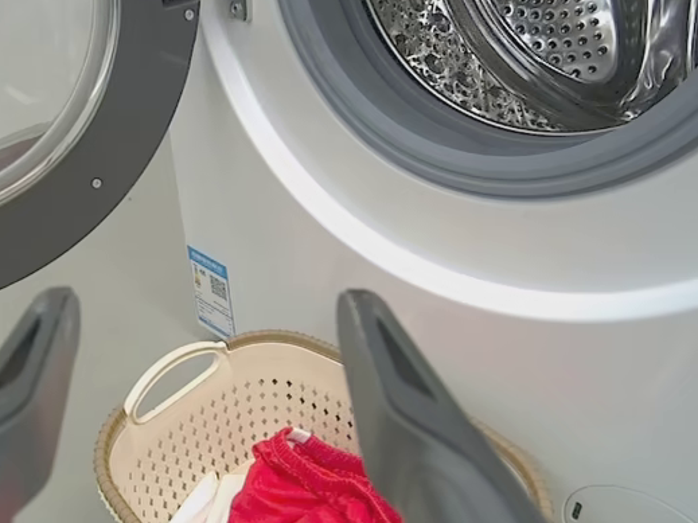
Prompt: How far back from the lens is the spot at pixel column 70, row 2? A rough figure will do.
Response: 16 inches

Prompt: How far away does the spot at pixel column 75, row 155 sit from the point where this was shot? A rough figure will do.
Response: 18 inches

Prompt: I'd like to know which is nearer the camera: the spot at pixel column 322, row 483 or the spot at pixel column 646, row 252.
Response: the spot at pixel column 646, row 252

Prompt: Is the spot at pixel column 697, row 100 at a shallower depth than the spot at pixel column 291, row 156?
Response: yes

